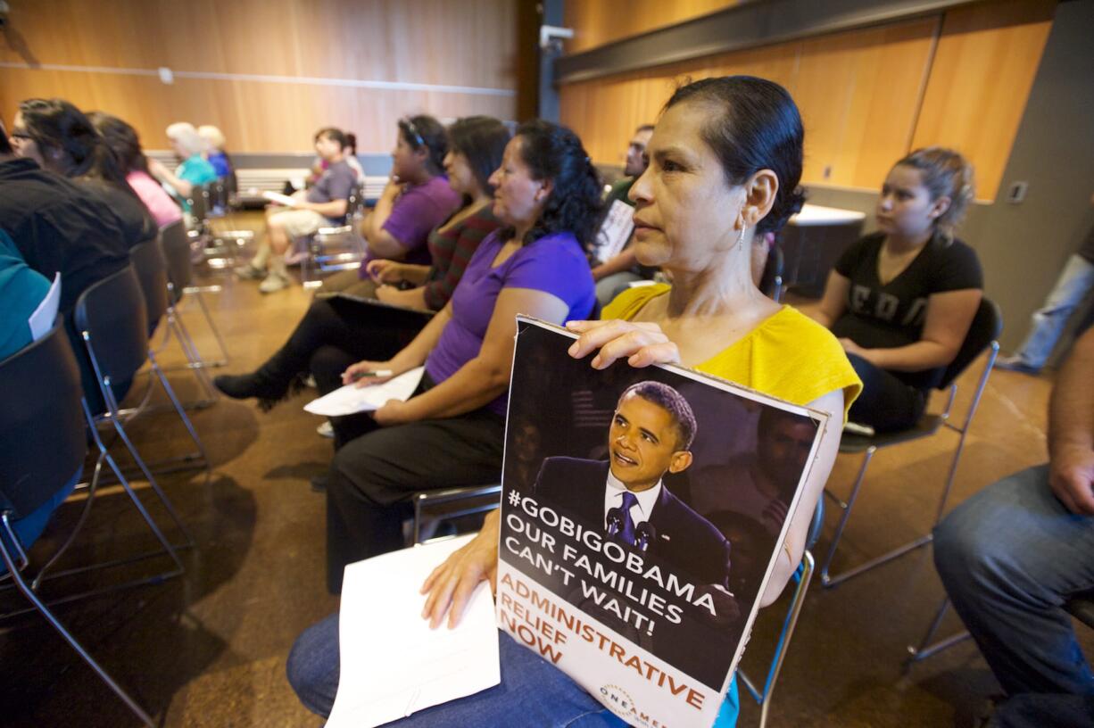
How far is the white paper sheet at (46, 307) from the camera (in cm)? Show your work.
Edge pixels: (58, 273), (32, 341)
Actual size ≈ 15.1 cm
Size in the image = √((58 − 32)² + (341 − 273)²) = 73 px
Focal length ≈ 520 px
Distance = focal length × actual size / size in the image = 520 × 15.1 / 73 = 107.6 cm
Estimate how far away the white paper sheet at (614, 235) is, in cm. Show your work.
Edge pixels: (628, 204), (600, 263)
Actual size ≈ 34.8 cm
Size in the image = √((628 − 600)² + (263 − 204)²) = 65 px
Distance = focal length × actual size / size in the image = 520 × 34.8 / 65 = 278.4 cm
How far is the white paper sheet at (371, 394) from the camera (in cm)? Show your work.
Edge pixels: (303, 408), (420, 380)
Actual size ≈ 33.8 cm
Size in the image = √((420 − 303)² + (408 − 380)²) = 120 px
Distance = focal length × actual size / size in the image = 520 × 33.8 / 120 = 146.5 cm
